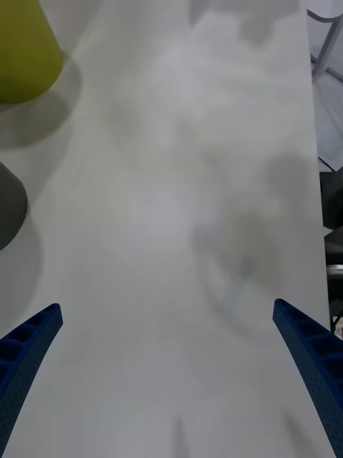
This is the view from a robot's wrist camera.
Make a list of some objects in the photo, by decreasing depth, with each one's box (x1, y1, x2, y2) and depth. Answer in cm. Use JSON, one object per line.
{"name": "gray metal stand", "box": [307, 10, 343, 82], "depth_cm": 124.9}
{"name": "yellow-green cup", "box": [0, 0, 63, 103], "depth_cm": 44.5}

